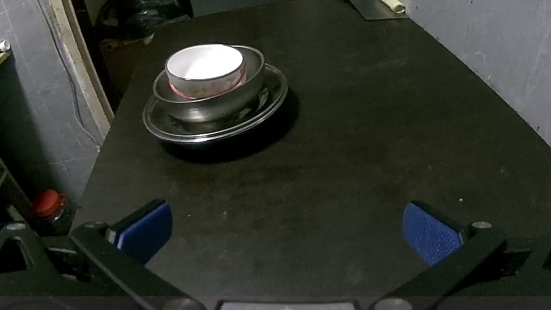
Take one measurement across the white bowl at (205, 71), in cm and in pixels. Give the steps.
Real size ~ 8.3 cm
Opposite edges: (168, 78), (243, 62)
Apparent size = sqrt((243 - 168)**2 + (78 - 62)**2) = 77 px
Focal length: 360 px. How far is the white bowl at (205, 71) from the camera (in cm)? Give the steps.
Distance from the camera = focal length * real size / apparent size = 360 * 8.3 / 77 = 38.8 cm
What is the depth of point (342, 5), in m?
0.71
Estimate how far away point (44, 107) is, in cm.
105.2
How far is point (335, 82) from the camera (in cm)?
45.8
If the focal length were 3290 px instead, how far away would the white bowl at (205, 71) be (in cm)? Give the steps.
Distance from the camera = focal length * real size / apparent size = 3290 * 8.3 / 77 = 354.6 cm
